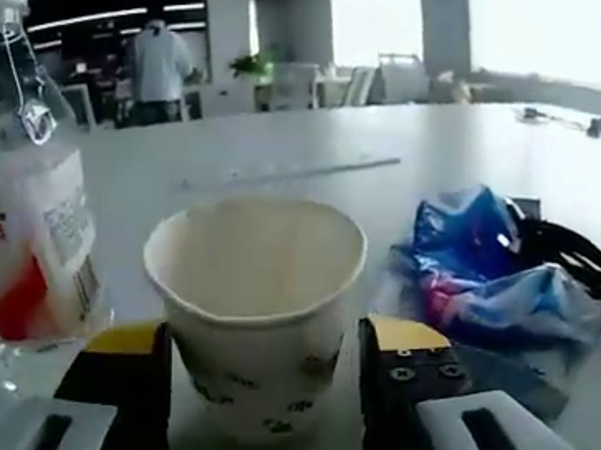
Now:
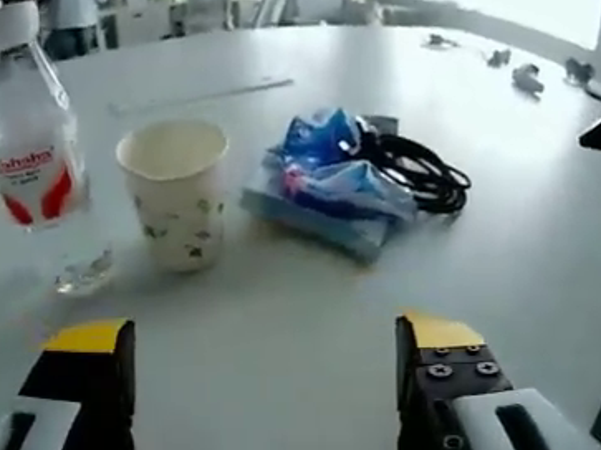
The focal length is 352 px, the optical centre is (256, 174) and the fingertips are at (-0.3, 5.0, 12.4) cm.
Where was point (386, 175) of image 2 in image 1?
[573, 284]
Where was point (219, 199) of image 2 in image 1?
[333, 346]
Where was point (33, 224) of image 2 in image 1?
out of view
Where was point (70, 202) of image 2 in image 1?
[48, 321]
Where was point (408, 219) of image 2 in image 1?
[590, 343]
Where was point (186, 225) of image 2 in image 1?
[272, 396]
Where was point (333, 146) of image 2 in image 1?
[480, 240]
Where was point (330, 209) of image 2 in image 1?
[493, 339]
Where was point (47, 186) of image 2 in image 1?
[1, 283]
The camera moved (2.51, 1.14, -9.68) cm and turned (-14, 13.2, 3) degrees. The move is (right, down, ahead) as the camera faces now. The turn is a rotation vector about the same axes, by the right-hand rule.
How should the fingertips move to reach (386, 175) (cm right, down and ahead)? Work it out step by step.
Same point in image 1: (573, 284)
Lens distortion: too large to triangulate
Estimated depth ~ 27.6 cm
Right of the camera ~ 10.7 cm
Down from the camera ~ 0.1 cm
Offset = (right, down, depth) - fingertips = (10.7, 0.1, 27.6) - (-0.3, 5.0, 12.4) = (11.0, -4.9, 15.2) cm
Between the fingers? no
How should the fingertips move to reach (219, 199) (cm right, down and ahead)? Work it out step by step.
Same point in image 1: (333, 346)
Lens distortion: too large to triangulate
Estimated depth ~ 20.4 cm
Right of the camera = (x - centre x) * depth / focal length = (219 - 256) * 20.4 / 352 = -2.1 cm
Down from the camera = (y - centre y) * depth / focal length = (199 - 174) * 20.4 / 352 = 1.4 cm
Offset = (right, down, depth) - fingertips = (-2.1, 1.4, 20.4) - (-0.3, 5.0, 12.4) = (-1.8, -3.6, 8.0) cm
Between the fingers? no
